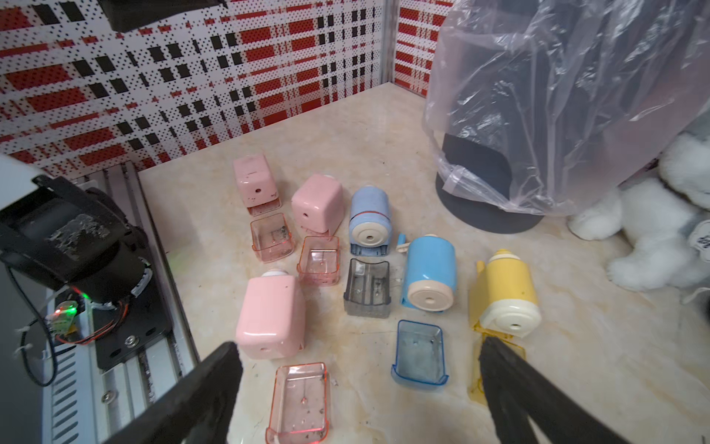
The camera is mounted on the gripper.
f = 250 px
The camera is separated from the pink tray at 299,399 by twenty-six centimetres.
From where the picture was taken, the spot at pixel 378,126 is about sixty-three centimetres away.
The distance between the lens and the spot at pixel 589,259 is thirty-eight centimetres.
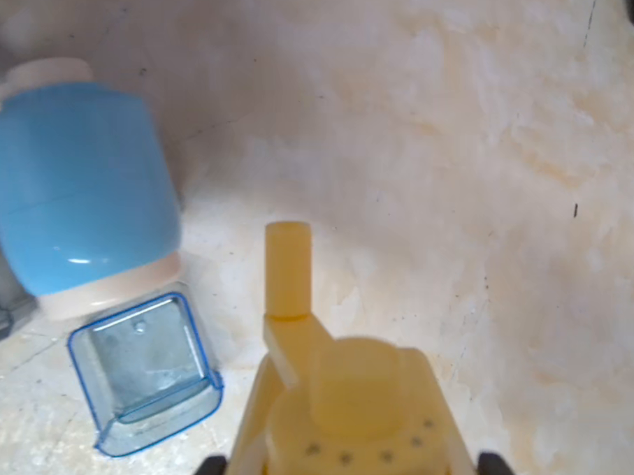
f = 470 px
The camera is separated from the spot at pixel 313,40 by twenty-six centimetres.
From where the picture was taken, the blue sharpener at 72,185 is about fifteen centimetres away.
The distance between the lens and the spot at pixel 111,474 is twenty-four centimetres.
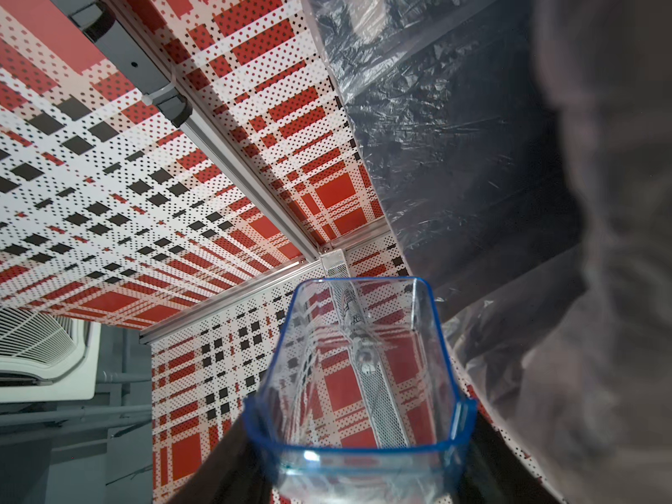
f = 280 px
The camera is separated from the spot at pixel 431,229 by twenty-one centimetres.
From where the picture was taken, the spot at pixel 250,402 is about seven centimetres away.
The distance between the lens and the spot at pixel 435,263 is twenty centimetres.
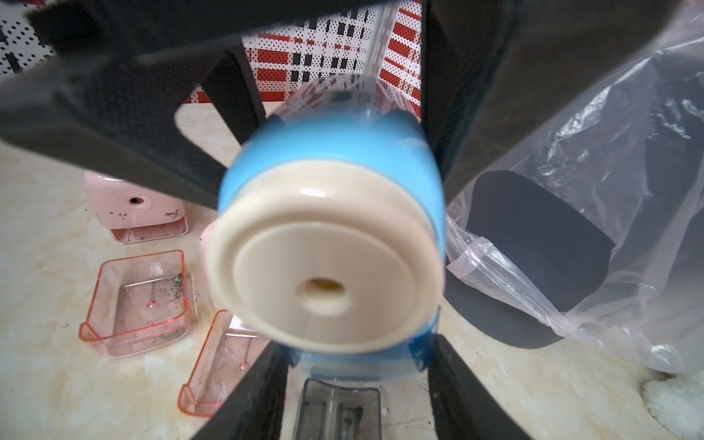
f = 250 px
The camera is separated from the spot at pixel 388,395 by twenty centimetres.
From where the picture was taken, the spot at pixel 242,62 is about eight centimetres away.
The distance between the lens and the spot at pixel 77,308 is nineteen centimetres.
